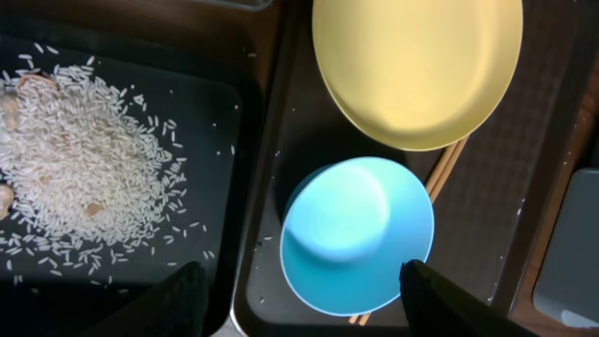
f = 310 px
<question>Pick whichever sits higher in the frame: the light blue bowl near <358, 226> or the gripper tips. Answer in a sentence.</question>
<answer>The light blue bowl near <358, 226> is higher in the frame.</answer>
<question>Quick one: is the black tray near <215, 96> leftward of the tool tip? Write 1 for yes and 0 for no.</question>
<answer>1</answer>
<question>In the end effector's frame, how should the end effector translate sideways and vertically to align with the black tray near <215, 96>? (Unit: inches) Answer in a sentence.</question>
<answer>To line the gripper up with the black tray near <215, 96> in its own frame, it should move 2.4 in left and 0.9 in up.</answer>
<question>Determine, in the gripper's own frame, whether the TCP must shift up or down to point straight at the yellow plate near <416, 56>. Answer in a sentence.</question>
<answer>In the end effector's frame, pointing straight at the yellow plate near <416, 56> requires the gripper to move up.</answer>
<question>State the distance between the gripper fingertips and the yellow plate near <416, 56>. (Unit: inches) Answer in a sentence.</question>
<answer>Right now, the yellow plate near <416, 56> is 8.8 in from the gripper tips.</answer>
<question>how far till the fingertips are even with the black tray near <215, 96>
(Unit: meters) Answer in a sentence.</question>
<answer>The forward offset of the black tray near <215, 96> from the gripper's fingertips along the gripper's axis is 0.146 m.</answer>
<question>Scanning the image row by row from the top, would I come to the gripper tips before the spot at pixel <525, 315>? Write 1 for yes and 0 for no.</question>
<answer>1.</answer>
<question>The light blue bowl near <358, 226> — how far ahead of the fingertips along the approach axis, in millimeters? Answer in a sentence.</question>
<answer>Looking down the gripper's axis, the fingertips are behind the light blue bowl near <358, 226> by 143 mm.</answer>
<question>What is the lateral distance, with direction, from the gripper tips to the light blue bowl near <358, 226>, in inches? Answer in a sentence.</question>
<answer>Centering the tool tip on the light blue bowl near <358, 226> calls for a sideways translation of 1.9 in right.</answer>
